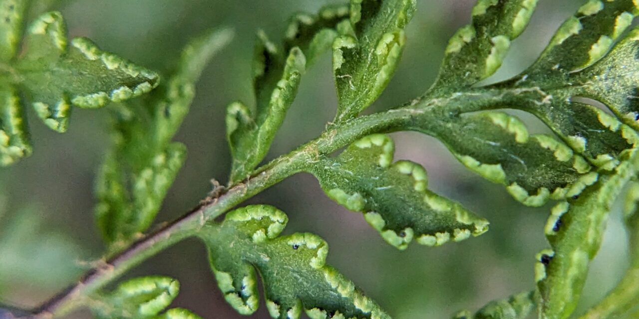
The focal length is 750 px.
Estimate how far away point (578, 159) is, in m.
0.038
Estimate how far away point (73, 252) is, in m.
0.049
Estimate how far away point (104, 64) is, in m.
0.039
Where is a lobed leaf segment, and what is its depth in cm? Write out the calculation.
Location: (150, 147)
Opposite edges: (107, 243), (205, 32)
Size in the image = √((205 - 107)² + (243 - 32)²) = 233 px
Actual size ≈ 1.4 cm
Distance from the camera = focal length × actual size / size in the image = 750 × 1.4 / 233 = 4.5 cm
